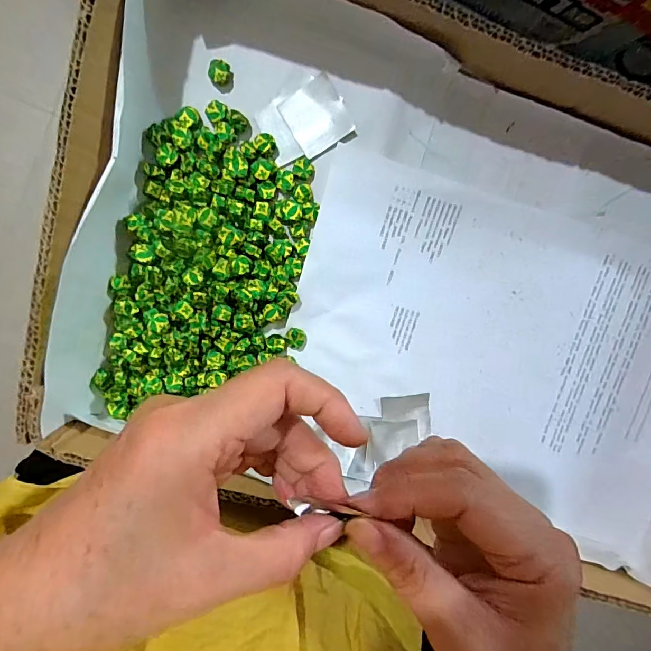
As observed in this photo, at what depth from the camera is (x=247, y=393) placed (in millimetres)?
138

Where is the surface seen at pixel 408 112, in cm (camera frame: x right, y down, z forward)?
(5.1, -13.2, 26.1)

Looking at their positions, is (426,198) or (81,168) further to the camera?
(426,198)

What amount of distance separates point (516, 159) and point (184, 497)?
10.82 inches

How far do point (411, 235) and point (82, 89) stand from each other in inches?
7.57

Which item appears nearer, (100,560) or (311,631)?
(100,560)

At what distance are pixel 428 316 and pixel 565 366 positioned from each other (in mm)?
103

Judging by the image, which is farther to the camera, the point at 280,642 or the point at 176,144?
the point at 176,144

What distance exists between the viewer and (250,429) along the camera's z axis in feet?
0.456

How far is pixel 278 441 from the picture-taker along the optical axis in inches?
6.49

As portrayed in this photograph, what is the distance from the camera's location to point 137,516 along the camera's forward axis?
0.405 ft

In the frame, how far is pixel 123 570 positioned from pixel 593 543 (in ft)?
1.098

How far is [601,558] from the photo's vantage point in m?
0.312

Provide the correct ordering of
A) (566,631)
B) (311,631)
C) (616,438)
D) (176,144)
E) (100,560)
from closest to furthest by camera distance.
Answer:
(100,560) → (566,631) → (311,631) → (176,144) → (616,438)

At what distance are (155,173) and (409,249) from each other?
161 millimetres

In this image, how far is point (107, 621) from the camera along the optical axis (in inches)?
4.82

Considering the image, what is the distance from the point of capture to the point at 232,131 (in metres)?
0.250

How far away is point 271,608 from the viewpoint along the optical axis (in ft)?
0.573

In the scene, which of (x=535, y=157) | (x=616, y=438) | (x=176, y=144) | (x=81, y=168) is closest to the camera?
(x=81, y=168)

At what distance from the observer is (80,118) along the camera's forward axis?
201mm

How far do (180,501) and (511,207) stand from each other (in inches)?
10.17

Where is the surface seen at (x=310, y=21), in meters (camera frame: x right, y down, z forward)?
(-0.009, -0.178, 0.247)

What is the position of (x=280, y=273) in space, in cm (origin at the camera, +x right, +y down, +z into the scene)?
(-2.7, -3.1, 25.4)
